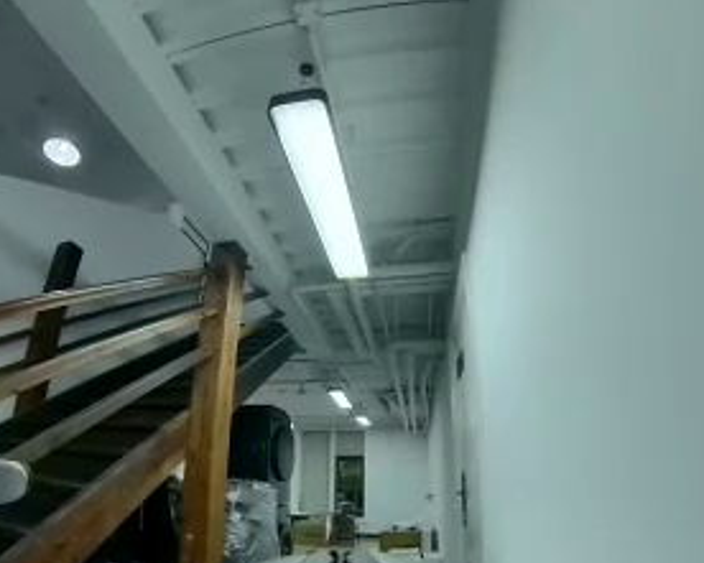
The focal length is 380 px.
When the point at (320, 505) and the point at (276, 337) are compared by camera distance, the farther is the point at (320, 505).
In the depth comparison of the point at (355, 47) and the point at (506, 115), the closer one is the point at (506, 115).
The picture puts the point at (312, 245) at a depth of 2.50 metres.
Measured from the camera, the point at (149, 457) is 1.32 metres away.
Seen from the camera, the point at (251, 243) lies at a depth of 2.11 metres.
